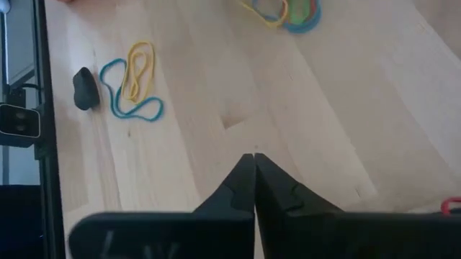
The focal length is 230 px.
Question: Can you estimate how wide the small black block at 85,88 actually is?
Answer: Best guess: 2.7 centimeters.

